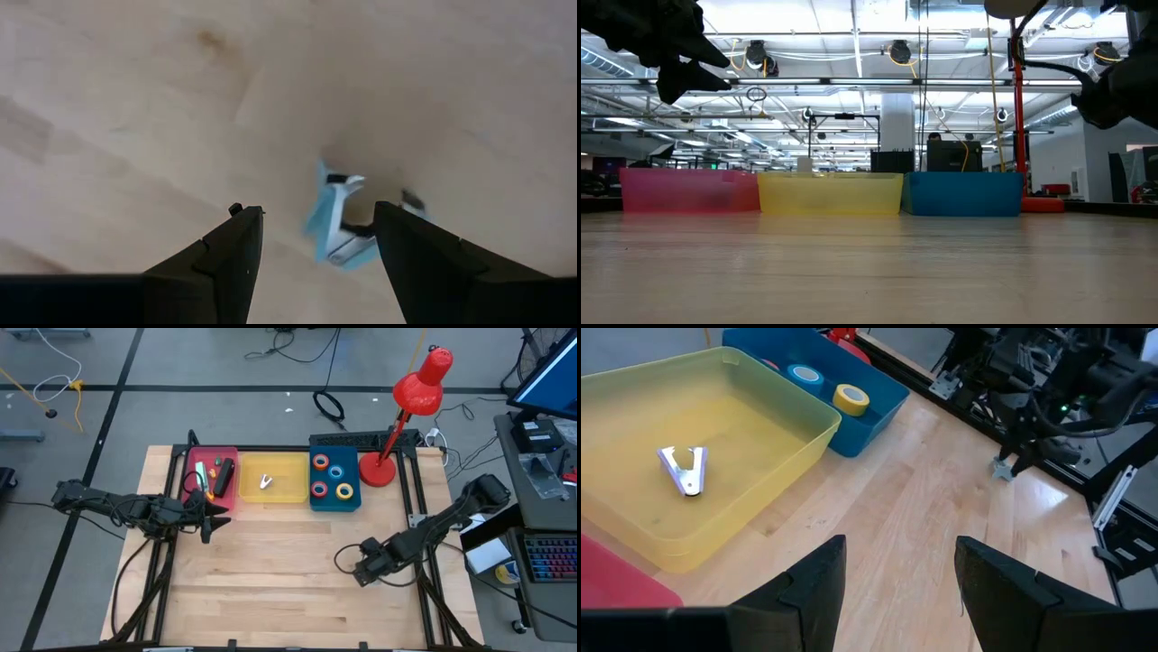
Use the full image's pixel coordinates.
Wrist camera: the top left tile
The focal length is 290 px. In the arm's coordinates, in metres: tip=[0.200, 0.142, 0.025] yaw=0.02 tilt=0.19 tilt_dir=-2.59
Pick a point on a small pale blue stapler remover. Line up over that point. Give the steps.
Small pale blue stapler remover: at (338, 224)
Going straight down, the gripper lands at: (322, 178)
Error right in the picture ≈ 0.009 m
Error up in the picture ≈ -0.019 m
Picture right, in the arm's axes = (cos(yaw), sin(yaw)) = (cos(0.02), sin(0.02)) = (1.000, 0.020)
Picture up, in the arm's axes = (-sin(yaw), cos(yaw)) = (-0.020, 1.000)
Move = error right × picture right + error up × picture up = 0.009 × (1.000, 0.020) + (-0.019) × (-0.020, 1.000) = (0.009, -0.019) m
New position = tip + move = (0.200, 0.142) + (0.009, -0.019) = (0.209, 0.123) m
Distance to move = √(0.009² + (-0.019)²) = 0.021 m
Lined up before the move (within 0.02 m)? 0.021 ≥ 0.02, so no
